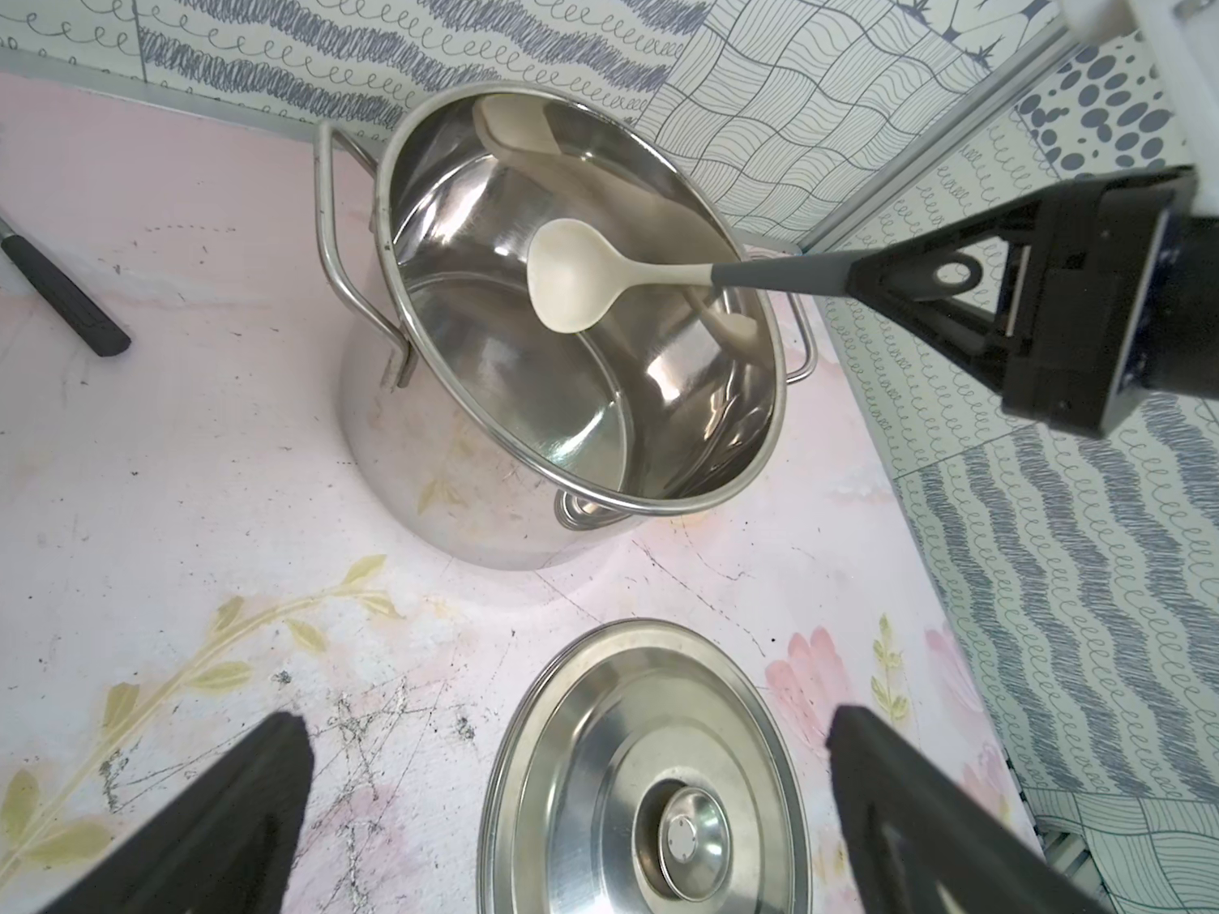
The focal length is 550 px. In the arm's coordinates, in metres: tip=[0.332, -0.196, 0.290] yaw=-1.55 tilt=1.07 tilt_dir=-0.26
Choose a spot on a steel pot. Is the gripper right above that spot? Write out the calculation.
Steel pot: pixel (613, 405)
Where the gripper would land: (348, 766)
Offset right in the image ≈ 0.176 m
Offset up in the image ≈ 0.267 m
Image right, in the arm's axes = (cos(yaw), sin(yaw)) = (cos(-1.55), sin(-1.55)) = (0.021, -1.000)
Image up, in the arm's axes = (-sin(yaw), cos(yaw)) = (1.000, 0.021)
Move = offset right × image right + offset up × image up = 0.176 × (0.021, -1.000) + 0.267 × (1.000, 0.021) = (0.271, -0.170) m
New position = tip + move = (0.332, -0.196) + (0.271, -0.170) = (0.603, -0.366) m
Distance to move = √(0.271² + (-0.170)²) = 0.320 m
Lined up (within 0.02 m)? 0.320 ≥ 0.02, so no
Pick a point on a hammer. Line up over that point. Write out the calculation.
Hammer: pixel (89, 324)
Where the gripper would land: (348, 766)
Offset right in the image ≈ -0.187 m
Offset up in the image ≈ 0.205 m
Image right, in the arm's axes = (cos(yaw), sin(yaw)) = (cos(-1.55), sin(-1.55)) = (0.021, -1.000)
Image up, in the arm's axes = (-sin(yaw), cos(yaw)) = (1.000, 0.021)
Move = offset right × image right + offset up × image up = -0.187 × (0.021, -1.000) + 0.205 × (1.000, 0.021) = (0.201, 0.191) m
New position = tip + move = (0.332, -0.196) + (0.201, 0.191) = (0.533, -0.005) m
Distance to move = √(0.201² + 0.191²) = 0.277 m
Lined up before the move (within 0.02 m)? 0.277 ≥ 0.02, so no
